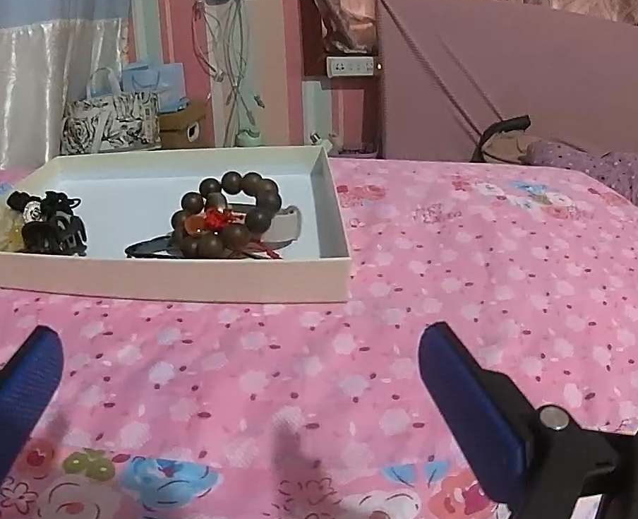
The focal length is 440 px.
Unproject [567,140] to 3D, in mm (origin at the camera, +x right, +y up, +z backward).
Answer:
(840, 349, -1234)

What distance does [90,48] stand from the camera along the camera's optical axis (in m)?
0.972

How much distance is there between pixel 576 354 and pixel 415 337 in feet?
0.350

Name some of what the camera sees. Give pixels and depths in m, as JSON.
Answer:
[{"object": "pink headboard", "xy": [555, 88], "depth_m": 1.184}, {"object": "purple pillow", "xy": [611, 172], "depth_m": 0.897}]

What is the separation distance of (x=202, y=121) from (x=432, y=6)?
79.8 cm

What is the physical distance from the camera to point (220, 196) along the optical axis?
331 millimetres

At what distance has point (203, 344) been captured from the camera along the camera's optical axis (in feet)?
0.818

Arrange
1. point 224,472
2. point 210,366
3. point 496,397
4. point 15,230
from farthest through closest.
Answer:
point 15,230 → point 210,366 → point 224,472 → point 496,397

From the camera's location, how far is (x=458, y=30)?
112.5 centimetres

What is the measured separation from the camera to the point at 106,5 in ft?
3.404

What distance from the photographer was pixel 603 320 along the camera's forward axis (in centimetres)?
25.3

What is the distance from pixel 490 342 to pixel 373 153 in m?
1.134

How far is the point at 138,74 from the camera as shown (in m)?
1.156

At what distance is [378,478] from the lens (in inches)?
6.89

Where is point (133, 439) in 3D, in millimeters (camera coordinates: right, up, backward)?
(-84, -90, -183)

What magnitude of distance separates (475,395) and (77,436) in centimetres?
18.4

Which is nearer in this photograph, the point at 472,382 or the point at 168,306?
the point at 472,382

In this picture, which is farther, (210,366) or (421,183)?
(421,183)
